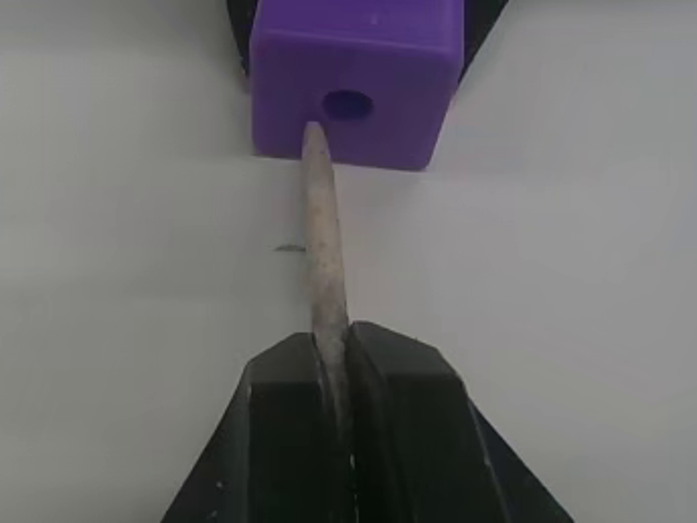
Q1. Tell me the distance between the camera and the surface at (485,378). Use m. Tell me briefly.
A1. It's 0.116 meters away.

Q2. Give the depth of the surface at (355,177) relative to the camera. Use m. Tell me briefly.
A2. The camera is 0.130 meters from the surface at (355,177).

Q3. Can you measure the purple cube at (359,1) to the surface at (485,378) in m? Tell me briefly.
A3. Approximately 0.055 meters.

Q4. Depth comparison between the surface at (576,341) and the surface at (55,45): which is farther? Tell me briefly.
A4. That's the surface at (55,45).

